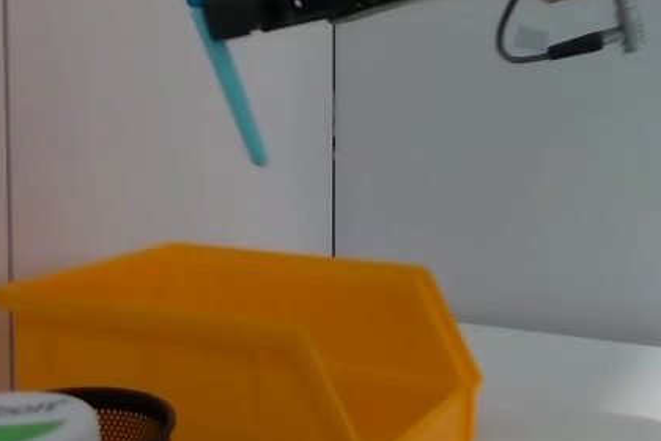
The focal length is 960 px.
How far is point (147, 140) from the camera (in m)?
0.677
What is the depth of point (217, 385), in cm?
44.2
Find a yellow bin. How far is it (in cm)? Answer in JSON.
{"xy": [230, 350], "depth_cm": 43.5}
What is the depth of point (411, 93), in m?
0.911
